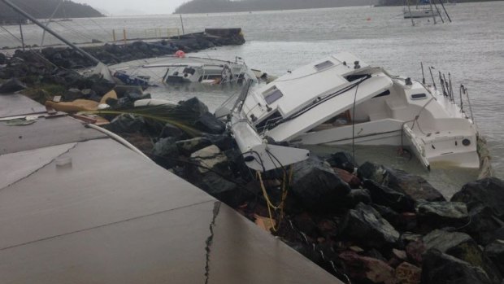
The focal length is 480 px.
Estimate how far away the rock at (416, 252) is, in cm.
525.0
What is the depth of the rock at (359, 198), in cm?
621.1
